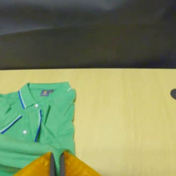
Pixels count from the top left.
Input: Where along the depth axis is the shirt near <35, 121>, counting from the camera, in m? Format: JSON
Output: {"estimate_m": 0.365}
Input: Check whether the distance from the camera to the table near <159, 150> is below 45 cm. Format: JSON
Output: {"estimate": true}
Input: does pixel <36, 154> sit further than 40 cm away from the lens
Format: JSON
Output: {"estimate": false}
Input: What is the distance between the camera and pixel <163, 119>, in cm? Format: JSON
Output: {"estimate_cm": 34.7}
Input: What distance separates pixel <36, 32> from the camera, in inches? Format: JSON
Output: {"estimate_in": 20.3}
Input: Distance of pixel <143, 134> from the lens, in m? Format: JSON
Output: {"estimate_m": 0.324}
